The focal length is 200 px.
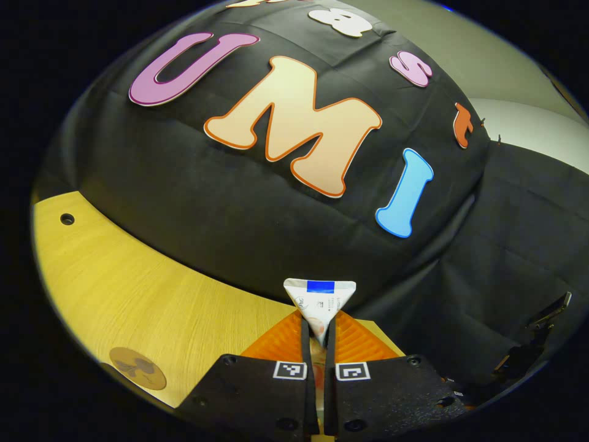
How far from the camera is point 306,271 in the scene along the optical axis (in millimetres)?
497

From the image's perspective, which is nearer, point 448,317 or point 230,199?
point 230,199

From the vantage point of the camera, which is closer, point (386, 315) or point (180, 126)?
point (180, 126)

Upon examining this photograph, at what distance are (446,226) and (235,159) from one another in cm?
77.8

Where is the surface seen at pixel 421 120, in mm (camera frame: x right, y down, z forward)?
(408, -394, 473)

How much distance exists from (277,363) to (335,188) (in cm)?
43.7

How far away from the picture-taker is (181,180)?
0.376m

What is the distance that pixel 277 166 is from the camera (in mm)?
416

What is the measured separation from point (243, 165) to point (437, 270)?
32.59 inches

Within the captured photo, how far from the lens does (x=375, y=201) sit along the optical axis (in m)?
0.488

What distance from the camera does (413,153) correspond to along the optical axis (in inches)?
19.34

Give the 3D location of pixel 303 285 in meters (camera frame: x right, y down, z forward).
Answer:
(0.005, 0.052, 0.133)

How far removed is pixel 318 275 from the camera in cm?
50.7

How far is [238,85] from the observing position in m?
0.333

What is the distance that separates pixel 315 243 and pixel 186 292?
331 mm

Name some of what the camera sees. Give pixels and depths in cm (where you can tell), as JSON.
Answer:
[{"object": "desktop", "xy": [133, 294]}, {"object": "white toothpaste tube", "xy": [319, 302], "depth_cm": 11.9}, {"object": "round brown coaster", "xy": [137, 376]}]

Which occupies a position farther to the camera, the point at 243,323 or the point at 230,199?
the point at 230,199

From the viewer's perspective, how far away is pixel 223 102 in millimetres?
341
